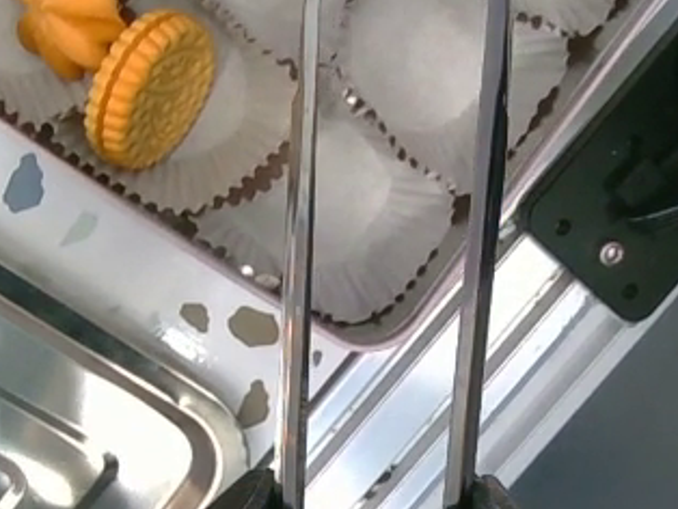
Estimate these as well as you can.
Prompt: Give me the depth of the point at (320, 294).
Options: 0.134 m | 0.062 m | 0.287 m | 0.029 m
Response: 0.287 m

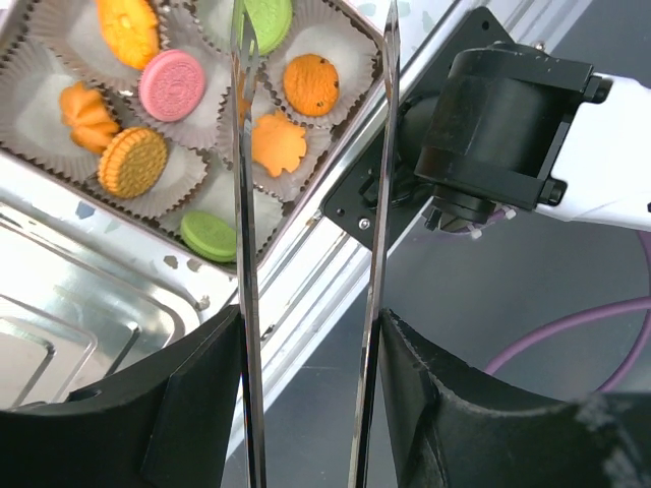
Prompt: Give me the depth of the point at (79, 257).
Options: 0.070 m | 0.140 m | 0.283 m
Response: 0.283 m

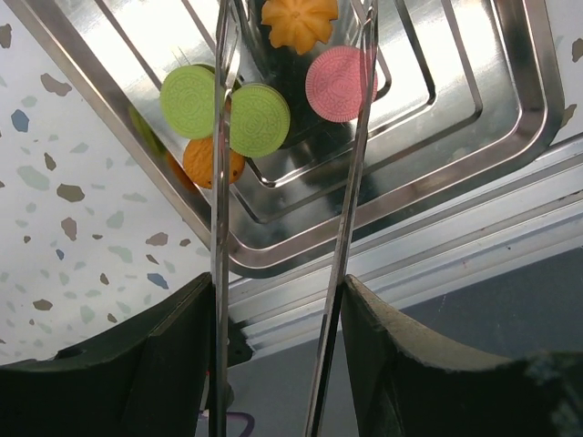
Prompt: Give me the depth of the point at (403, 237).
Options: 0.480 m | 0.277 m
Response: 0.277 m

